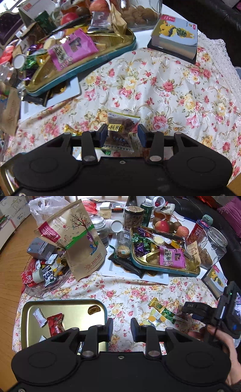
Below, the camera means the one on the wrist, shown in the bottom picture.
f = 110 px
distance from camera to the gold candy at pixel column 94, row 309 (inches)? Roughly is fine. 13 inches
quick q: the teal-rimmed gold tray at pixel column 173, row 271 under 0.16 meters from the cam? no
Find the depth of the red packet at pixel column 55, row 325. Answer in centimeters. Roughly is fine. 27 centimeters
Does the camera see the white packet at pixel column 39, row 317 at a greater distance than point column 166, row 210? no
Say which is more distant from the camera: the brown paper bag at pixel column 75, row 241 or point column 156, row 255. point column 156, row 255
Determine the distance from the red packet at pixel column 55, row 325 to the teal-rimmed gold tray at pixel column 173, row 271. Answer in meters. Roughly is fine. 0.40 meters
